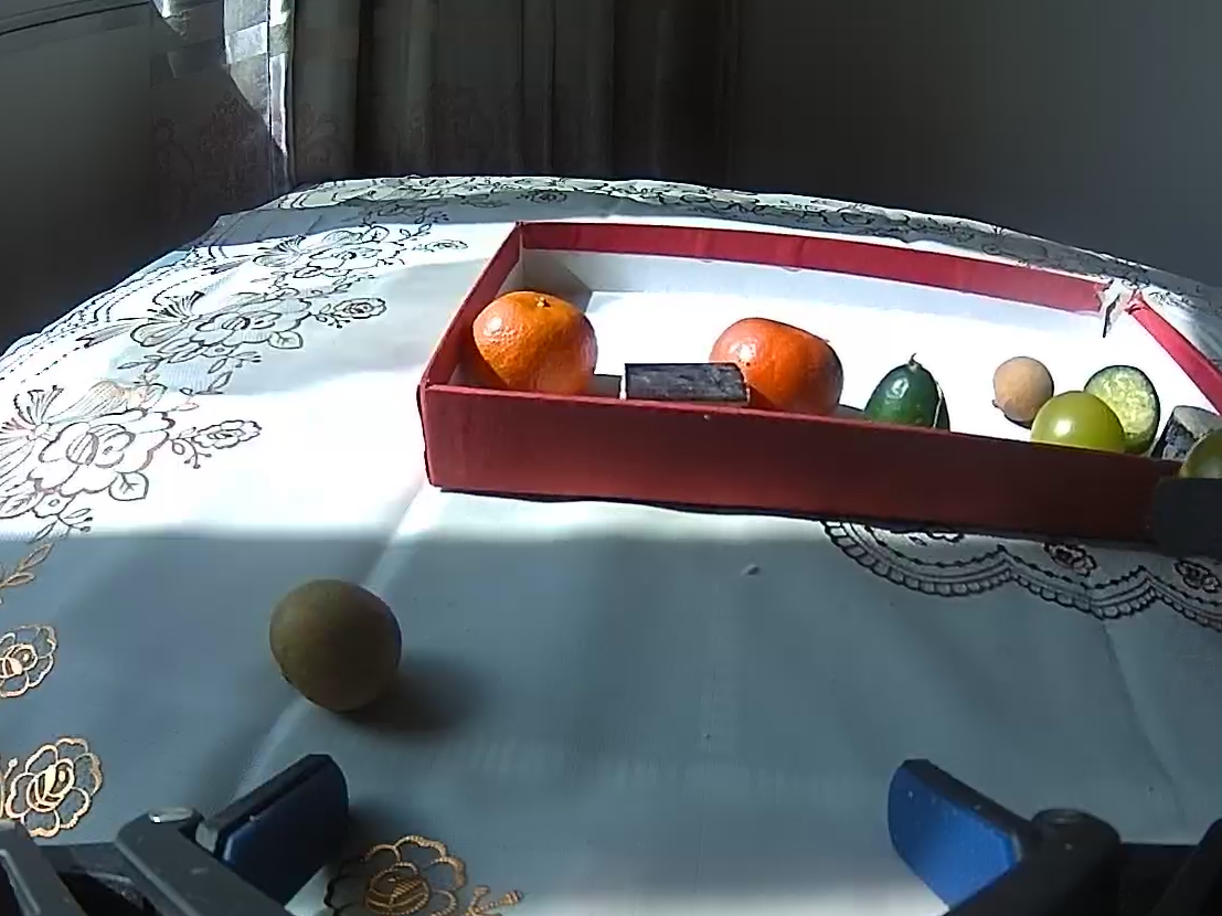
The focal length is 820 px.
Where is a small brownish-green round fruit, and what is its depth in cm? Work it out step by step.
Location: (331, 632)
Edges: (288, 594), (384, 691)
Apparent size = sqrt((384 - 288)^2 + (691 - 594)^2) = 136 px
Physical size ≈ 2.9 cm
Distance from the camera = focal length * physical size / apparent size = 820 * 2.9 / 136 = 17.5 cm
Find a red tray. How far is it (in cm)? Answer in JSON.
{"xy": [509, 444], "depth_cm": 22.7}
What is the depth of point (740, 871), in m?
0.143
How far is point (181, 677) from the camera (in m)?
0.174
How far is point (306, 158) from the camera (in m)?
0.629
